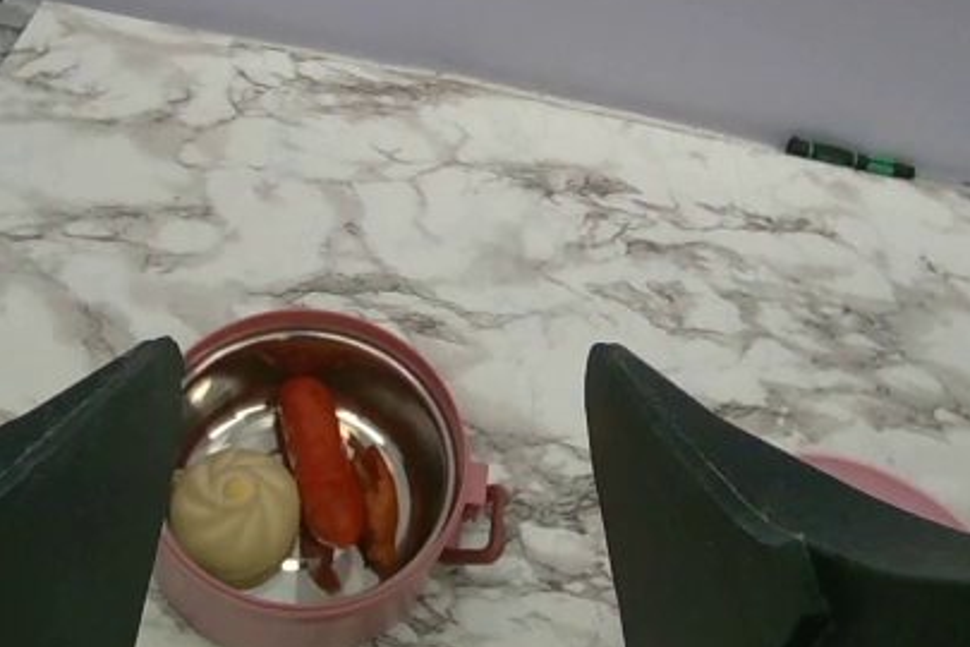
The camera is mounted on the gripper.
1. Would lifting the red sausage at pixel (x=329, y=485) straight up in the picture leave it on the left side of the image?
yes
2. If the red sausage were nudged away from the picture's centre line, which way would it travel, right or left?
left
